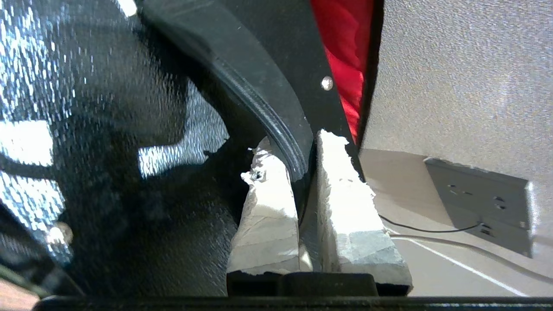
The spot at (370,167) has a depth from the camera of thirty-nine centimetres.
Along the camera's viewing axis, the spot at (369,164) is thirty-eight centimetres out.
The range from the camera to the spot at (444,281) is fifty-four centimetres.
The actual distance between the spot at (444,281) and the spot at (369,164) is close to thirty-five centimetres.
